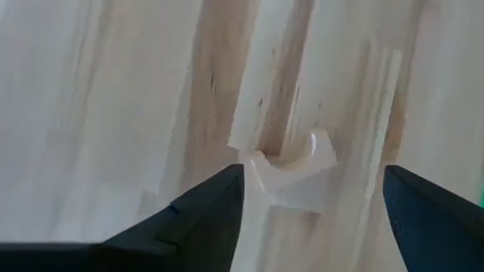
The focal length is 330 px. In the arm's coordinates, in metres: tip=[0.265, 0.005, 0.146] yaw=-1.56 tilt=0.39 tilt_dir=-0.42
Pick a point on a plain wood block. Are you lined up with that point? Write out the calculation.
Plain wood block: at (287, 166)
Spot straight below the gripper: (268, 149)
Offset right in the image ≈ 0.016 m
Offset up in the image ≈ -0.015 m
Image right, in the arm's axes = (cos(yaw), sin(yaw)) = (cos(-1.56), sin(-1.56)) = (0.011, -1.000)
Image up, in the arm's axes = (-sin(yaw), cos(yaw)) = (1.000, 0.011)
Move = offset right * image right + offset up * image up = 0.016 * (0.011, -1.000) + (-0.015) * (1.000, 0.011) = (-0.015, -0.016) m
New position = tip + move = (0.265, 0.005) + (-0.015, -0.016) = (0.250, -0.011) m
Distance to move = sqrt((-0.015)^2 + (-0.016)^2) = 0.022 m
Lined up (within 0.02 m)? 0.022 >= 0.02, so no
